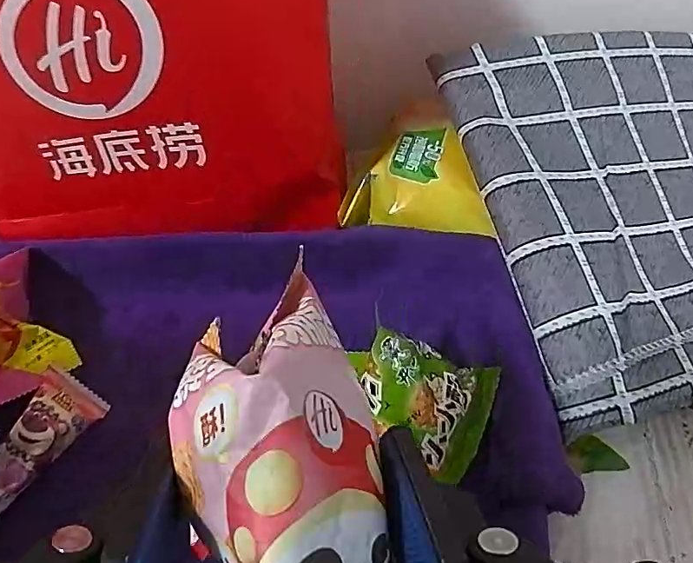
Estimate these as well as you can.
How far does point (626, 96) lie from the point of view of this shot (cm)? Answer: 29.2
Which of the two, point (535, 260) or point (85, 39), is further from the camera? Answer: point (535, 260)
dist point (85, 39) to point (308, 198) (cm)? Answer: 14.4
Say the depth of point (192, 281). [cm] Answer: 29.4
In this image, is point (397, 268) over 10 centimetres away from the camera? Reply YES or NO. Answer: YES
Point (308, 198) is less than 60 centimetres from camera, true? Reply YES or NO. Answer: YES
